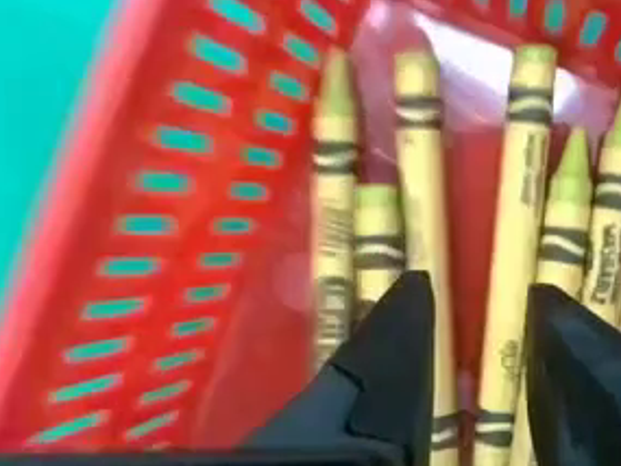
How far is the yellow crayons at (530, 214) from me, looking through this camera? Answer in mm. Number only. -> 127
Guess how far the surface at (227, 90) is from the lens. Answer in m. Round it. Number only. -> 0.12
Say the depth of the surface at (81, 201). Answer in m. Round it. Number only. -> 0.11
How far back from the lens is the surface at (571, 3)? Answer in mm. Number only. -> 111
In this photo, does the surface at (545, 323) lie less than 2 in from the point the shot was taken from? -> No
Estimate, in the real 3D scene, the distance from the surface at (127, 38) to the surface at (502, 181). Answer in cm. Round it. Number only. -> 7
